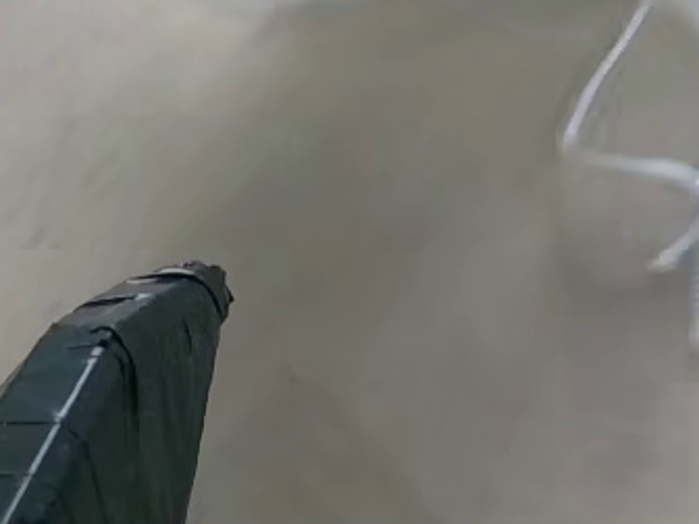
1. how much deeper in the frame is pixel <55, 134> than pixel <179, 344>
9.4 cm
2. distance camera pixel <381, 335>
14.2 cm
3. Tell me the distance from the viewpoint to pixel <412, 279>.
14.9 cm
